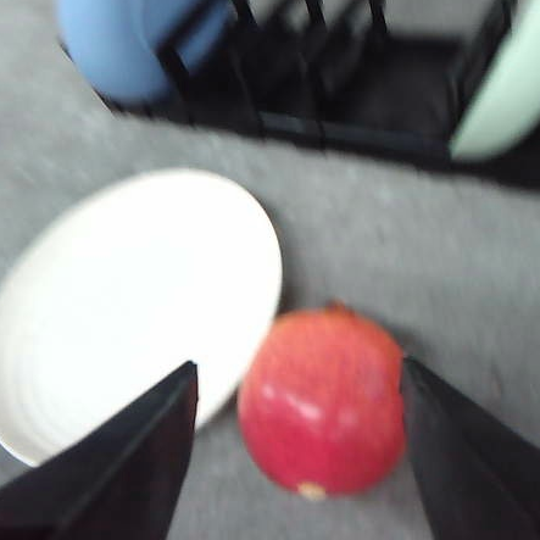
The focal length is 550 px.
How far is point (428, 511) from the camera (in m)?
0.106
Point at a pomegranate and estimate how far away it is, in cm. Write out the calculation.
Location: (319, 402)
Endpoints: (317, 312), (323, 497)
Size in pixels = sqrt((323 - 317)**2 + (497 - 312)**2) = 185 px
Actual size ~ 7.5 cm
Distance from the camera = focal length * actual size / size in pixels = 550 * 7.5 / 185 = 22.3 cm
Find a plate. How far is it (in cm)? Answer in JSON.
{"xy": [155, 277], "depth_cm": 37.2}
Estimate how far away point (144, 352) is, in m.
0.339
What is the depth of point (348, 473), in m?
0.215
